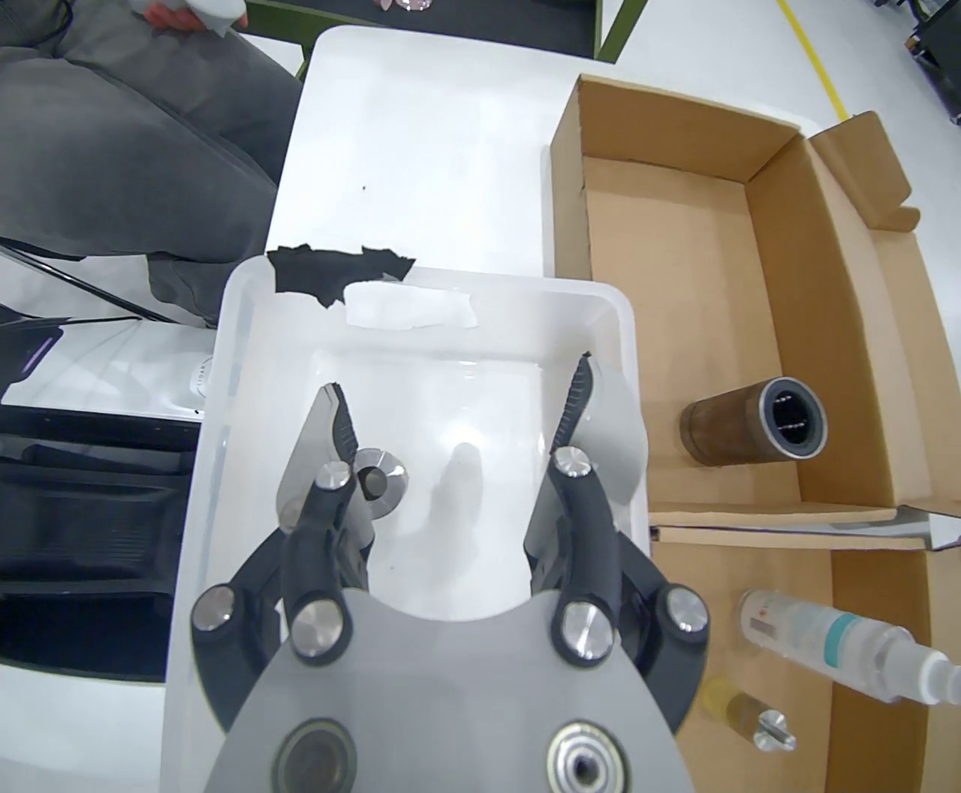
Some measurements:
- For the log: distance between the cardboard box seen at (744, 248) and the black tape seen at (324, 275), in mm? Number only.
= 365
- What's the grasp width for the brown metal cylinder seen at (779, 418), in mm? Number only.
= 49
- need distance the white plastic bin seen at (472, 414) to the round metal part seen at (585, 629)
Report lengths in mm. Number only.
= 203
